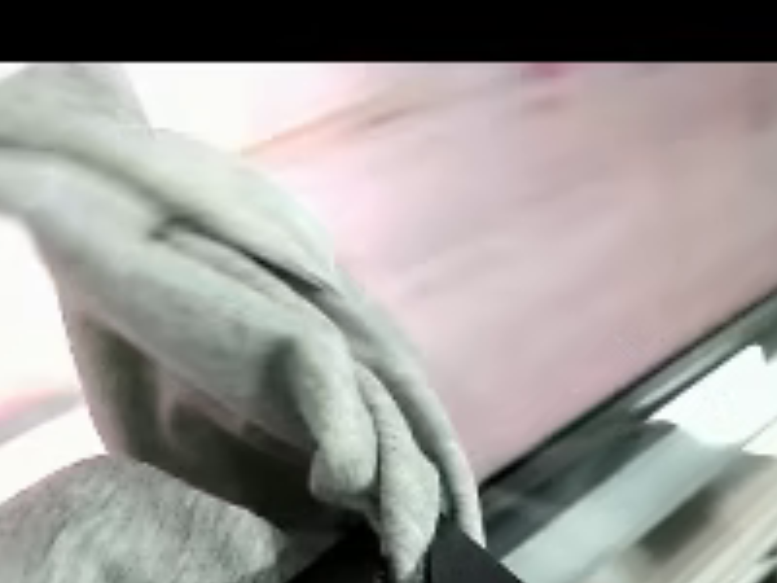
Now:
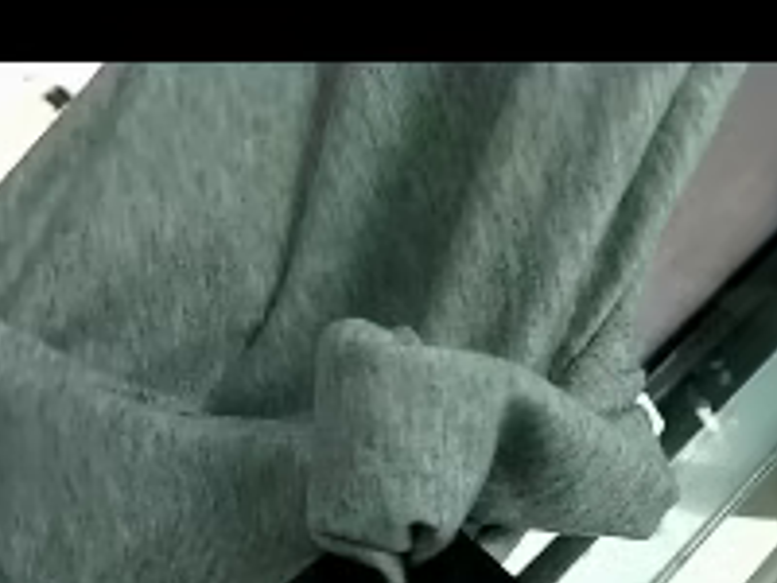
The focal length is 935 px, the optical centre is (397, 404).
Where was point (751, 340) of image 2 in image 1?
[572, 482]
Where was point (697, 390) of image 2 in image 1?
[524, 512]
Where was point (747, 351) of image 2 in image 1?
[568, 491]
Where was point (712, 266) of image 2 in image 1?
[554, 409]
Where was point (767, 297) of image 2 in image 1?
[589, 449]
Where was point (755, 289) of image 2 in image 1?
[582, 440]
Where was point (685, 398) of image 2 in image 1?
[514, 517]
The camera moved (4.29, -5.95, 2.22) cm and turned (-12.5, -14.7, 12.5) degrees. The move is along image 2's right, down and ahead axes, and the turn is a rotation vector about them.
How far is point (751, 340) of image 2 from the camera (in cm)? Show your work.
In image 1: (572, 482)
Lens distortion: small
With the camera's turn undone = (572, 482) rotated by (12.5, 14.7, -12.5) degrees = (832, 203)
Shift in y = 203 - 340 = -137 px
Pixels from centre = 203 - 404 = -201 px
Depth = (focal length · move down - pixels from centre · move ahead) / shift = (935 · (-5.95) - (-201) · 2.22) / (-137) = (-5563.25 - (-446.22)) / (-137) = -5117.03 / (-137) = 37.4 cm
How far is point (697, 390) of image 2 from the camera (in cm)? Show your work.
In image 1: (524, 512)
Lens distortion: small
With the camera's turn undone = (524, 512) rotated by (12.5, 14.7, -12.5) degrees = (782, 248)
Shift in y = 248 - 390 = -142 px
Pixels from centre = 248 - 404 = -156 px
Depth = (focal length · move down - pixels from centre · move ahead) / shift = (935 · (-5.95) - (-156) · 2.22) / (-142) = (-5563.25 - (-346.32)) / (-142) = -5216.93 / (-142) = 36.7 cm
